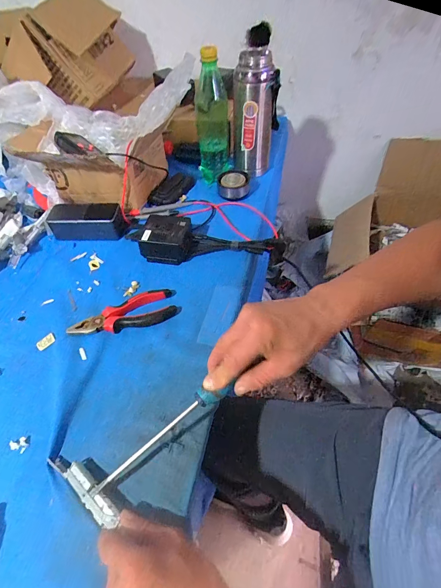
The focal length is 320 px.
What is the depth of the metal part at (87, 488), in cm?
33.4
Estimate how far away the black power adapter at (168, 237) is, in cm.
54.6
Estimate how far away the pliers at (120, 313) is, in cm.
47.1
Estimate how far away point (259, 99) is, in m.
0.60
